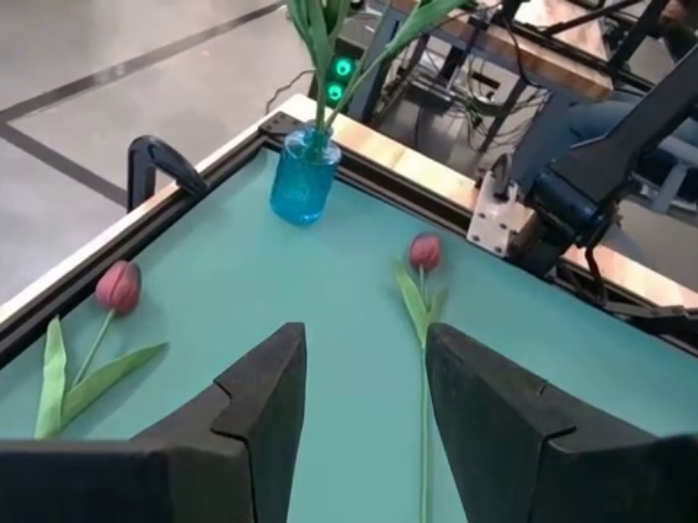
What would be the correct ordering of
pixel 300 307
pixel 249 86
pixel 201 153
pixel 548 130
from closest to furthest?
pixel 300 307 < pixel 548 130 < pixel 201 153 < pixel 249 86

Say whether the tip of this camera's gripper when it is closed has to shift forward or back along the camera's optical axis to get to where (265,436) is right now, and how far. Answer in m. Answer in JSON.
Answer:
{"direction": "back", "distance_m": 0.048}

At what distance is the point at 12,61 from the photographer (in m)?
2.007

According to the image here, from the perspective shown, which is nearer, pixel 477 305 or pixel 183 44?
pixel 477 305

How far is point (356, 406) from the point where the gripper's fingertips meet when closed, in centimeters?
30.5

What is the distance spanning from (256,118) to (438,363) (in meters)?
2.374

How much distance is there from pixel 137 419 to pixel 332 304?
0.670 feet

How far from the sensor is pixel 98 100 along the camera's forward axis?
2009mm

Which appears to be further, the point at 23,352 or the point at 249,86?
the point at 249,86

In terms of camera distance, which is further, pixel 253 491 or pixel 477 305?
pixel 477 305

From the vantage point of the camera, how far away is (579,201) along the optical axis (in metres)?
0.497

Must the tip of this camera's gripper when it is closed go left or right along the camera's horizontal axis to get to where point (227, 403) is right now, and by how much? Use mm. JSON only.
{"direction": "left", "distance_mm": 22}

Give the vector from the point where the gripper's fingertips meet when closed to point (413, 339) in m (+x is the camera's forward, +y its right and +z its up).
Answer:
(0.357, 0.058, -0.057)

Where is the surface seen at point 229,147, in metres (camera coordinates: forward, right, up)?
(0.577, -0.149, 0.141)

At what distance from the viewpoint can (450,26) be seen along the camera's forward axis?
138.5cm

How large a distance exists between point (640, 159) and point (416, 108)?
2.273m

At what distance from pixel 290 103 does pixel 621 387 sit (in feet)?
1.829

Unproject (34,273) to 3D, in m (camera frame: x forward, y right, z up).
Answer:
(1.327, -0.920, -0.036)

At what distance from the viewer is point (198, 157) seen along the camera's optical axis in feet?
6.396

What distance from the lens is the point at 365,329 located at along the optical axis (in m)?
0.457

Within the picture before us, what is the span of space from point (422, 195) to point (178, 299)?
348 mm

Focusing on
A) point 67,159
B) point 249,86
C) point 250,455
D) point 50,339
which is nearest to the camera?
point 250,455

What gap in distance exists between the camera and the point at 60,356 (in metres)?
0.329

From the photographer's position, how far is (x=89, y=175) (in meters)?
1.676

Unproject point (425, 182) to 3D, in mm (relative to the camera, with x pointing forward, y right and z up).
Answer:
(679, 108, 113)

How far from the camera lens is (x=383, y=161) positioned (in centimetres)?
68.2

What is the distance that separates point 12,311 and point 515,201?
60.4 cm
